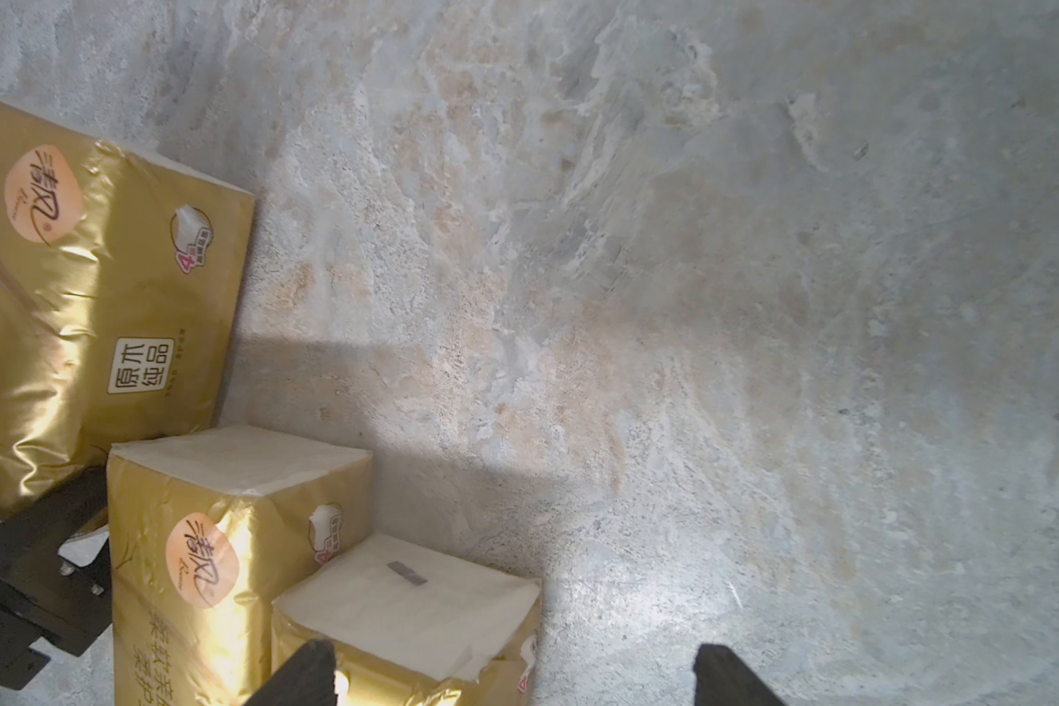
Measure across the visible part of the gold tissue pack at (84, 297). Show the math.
Actual size ≈ 13.5 cm
Endpoints: (48, 490), (114, 143)
Apparent size = √((114 − 48)² + (490 − 143)²) = 353 px
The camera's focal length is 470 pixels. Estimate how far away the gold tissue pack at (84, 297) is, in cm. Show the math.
Depth = focal length × actual size ÷ apparent size = 470 × 13.5 ÷ 353 = 18.0 cm
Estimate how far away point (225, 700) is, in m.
0.172
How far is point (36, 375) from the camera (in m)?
0.190
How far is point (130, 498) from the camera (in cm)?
18.0
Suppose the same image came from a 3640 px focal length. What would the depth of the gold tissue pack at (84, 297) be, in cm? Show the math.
Depth = focal length × actual size ÷ apparent size = 3640 × 13.5 ÷ 353 = 139.2 cm
